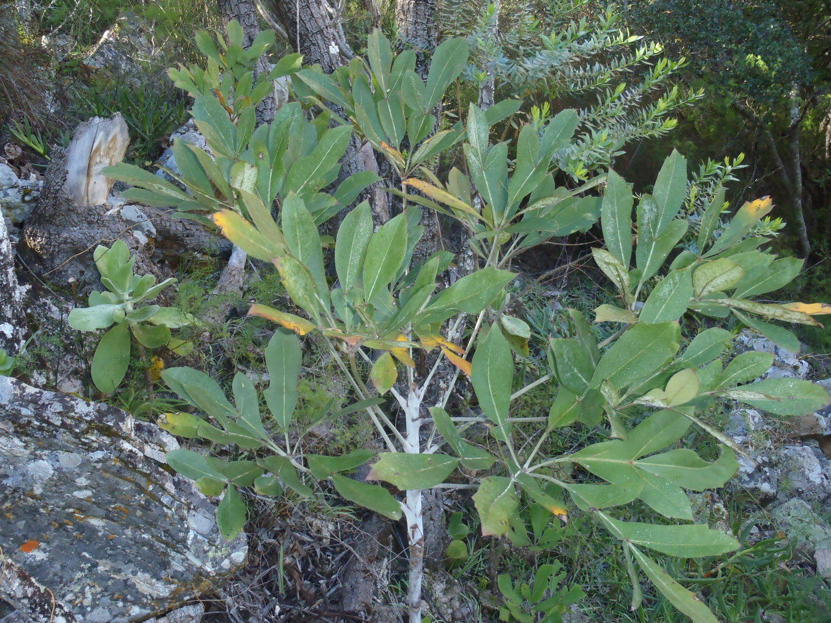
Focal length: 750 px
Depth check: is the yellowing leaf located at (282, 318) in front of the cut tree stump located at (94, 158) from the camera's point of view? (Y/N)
Y

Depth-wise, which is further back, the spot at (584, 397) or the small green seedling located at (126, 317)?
small green seedling located at (126, 317)

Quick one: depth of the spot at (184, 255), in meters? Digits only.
1.968

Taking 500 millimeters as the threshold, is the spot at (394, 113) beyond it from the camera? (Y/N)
Y

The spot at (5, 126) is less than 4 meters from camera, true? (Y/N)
Y

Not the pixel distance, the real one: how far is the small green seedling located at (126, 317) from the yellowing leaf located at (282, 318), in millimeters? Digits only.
629

